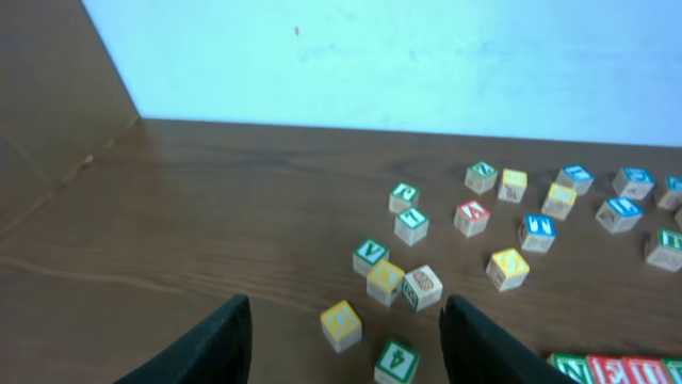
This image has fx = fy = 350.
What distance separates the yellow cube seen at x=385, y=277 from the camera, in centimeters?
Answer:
36.2
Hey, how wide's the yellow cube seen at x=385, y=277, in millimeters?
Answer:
38
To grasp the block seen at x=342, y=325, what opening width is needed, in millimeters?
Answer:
36
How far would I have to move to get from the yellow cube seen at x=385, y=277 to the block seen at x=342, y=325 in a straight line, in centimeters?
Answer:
6.8
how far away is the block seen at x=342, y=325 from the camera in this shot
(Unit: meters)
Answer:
0.327
